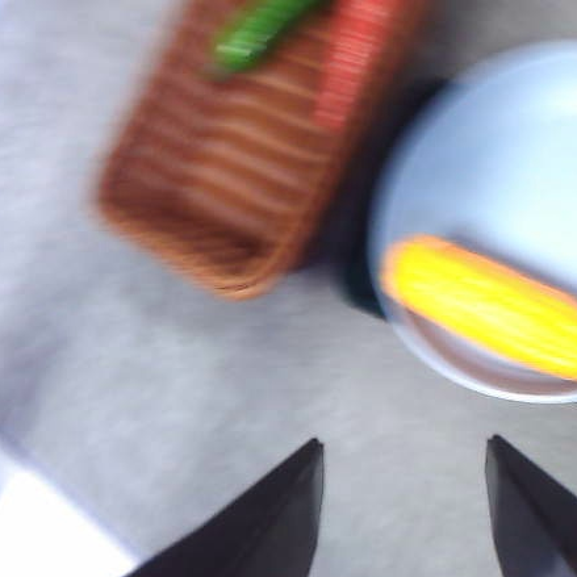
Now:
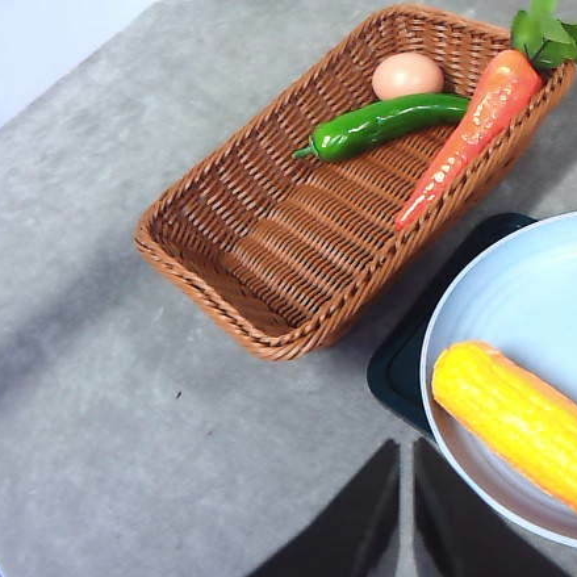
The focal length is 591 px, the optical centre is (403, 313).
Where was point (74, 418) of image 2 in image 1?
[105, 383]
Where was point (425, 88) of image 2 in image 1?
out of view
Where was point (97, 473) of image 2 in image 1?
[141, 425]
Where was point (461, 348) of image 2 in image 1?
[411, 250]
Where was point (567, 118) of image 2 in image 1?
out of view
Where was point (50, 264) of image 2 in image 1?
[33, 246]
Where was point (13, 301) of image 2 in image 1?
[16, 290]
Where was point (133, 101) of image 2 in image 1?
[46, 52]
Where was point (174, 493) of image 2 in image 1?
[207, 427]
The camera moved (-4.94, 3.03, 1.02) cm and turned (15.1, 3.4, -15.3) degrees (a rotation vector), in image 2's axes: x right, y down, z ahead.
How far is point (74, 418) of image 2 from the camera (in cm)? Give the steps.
Same point in image 1: (105, 383)
Lens distortion: small
Corrected for the turn = (105, 383) rotated by (-15.1, -3.4, 15.3) degrees = (13, 457)
Shift in x = 13 - 74 = -61 px
Pixels from centre = 13 - 403 = -390 px
Depth = (focal length * move right - pixels from centre * move ahead) / shift = (591 * (-4.94) - (-390) * 1.02) / (-61) = (-2919.54 - (-397.8)) / (-61) = -2521.74 / (-61) = 41.3 cm
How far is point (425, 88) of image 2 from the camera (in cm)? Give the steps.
Same point in image 1: out of view, so can't triangulate
Depth ~ 46.4 cm
